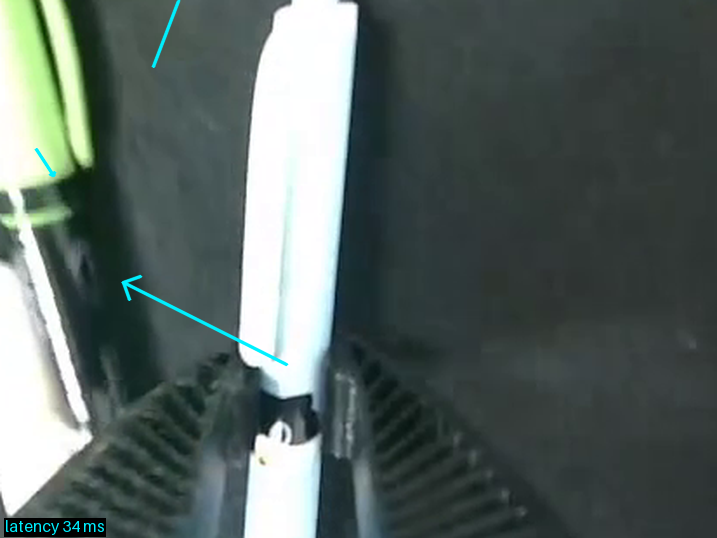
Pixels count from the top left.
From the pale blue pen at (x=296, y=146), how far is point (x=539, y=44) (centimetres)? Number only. 3.7
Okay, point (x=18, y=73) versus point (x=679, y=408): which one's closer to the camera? point (x=18, y=73)
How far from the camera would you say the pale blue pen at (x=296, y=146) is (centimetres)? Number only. 11.2
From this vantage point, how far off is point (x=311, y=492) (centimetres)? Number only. 13.2
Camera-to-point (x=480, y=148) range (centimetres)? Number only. 11.9
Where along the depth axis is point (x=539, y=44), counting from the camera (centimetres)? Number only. 11.3
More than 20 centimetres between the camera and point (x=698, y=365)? nope
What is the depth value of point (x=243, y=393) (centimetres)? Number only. 11.9
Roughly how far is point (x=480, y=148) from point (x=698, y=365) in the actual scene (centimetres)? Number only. 5.2
